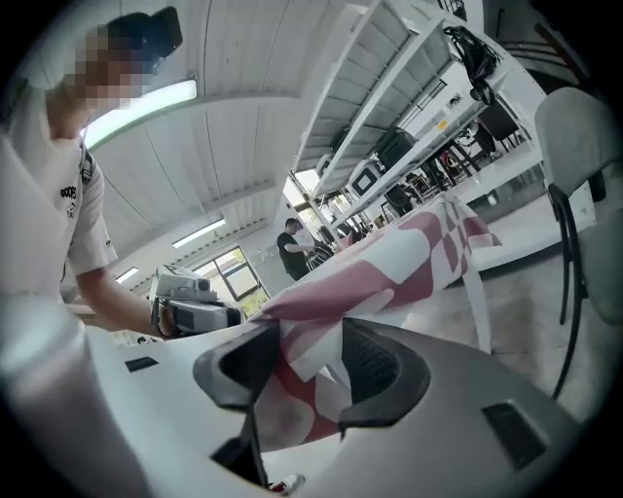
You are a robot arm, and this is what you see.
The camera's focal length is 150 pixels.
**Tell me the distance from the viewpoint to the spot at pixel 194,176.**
1849mm

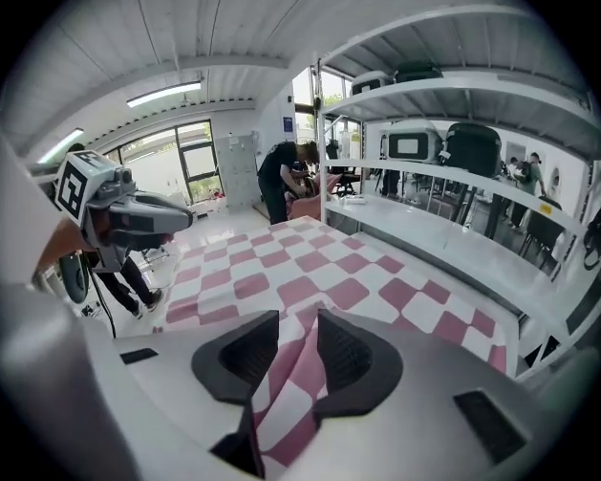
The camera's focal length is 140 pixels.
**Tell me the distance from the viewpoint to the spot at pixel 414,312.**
228mm

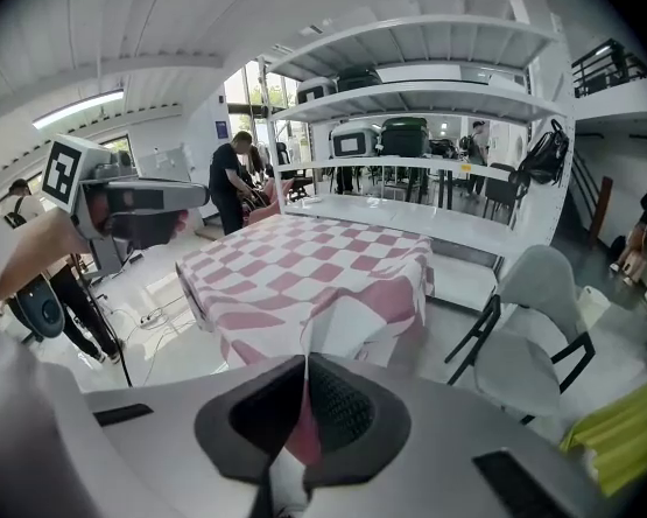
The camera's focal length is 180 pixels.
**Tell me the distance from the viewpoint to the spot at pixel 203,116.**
2895mm

